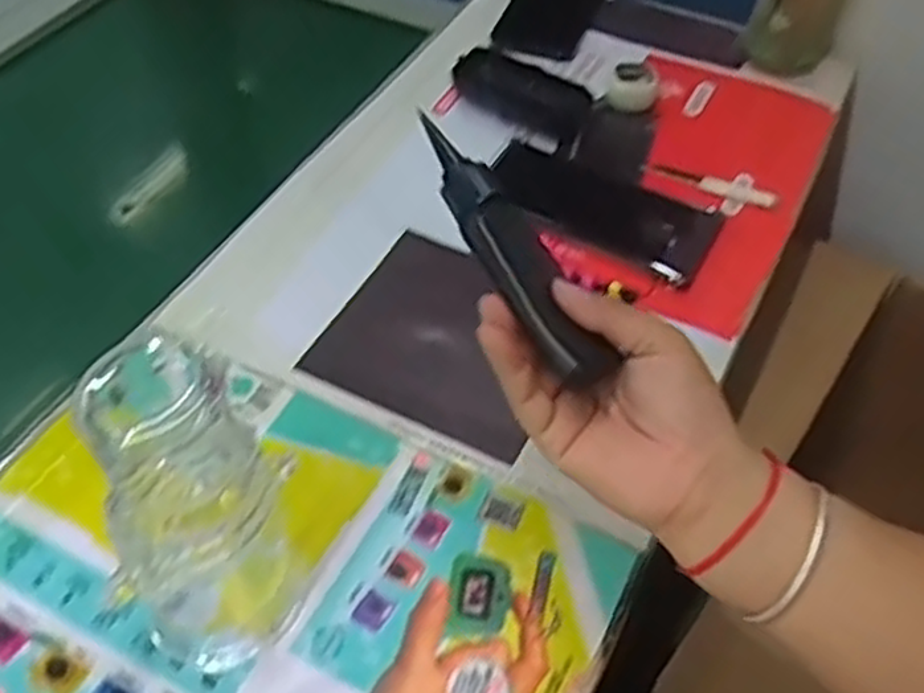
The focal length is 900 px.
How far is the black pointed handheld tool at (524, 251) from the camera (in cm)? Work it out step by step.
Opposite edges: (418, 111), (600, 380)
Physical size across the line of sight ≈ 14.5 cm
Size in the image = √((600 − 418)² + (380 − 111)²) = 325 px
Distance from the camera = focal length × physical size ÷ size in the image = 900 × 14.5 ÷ 325 = 40.2 cm
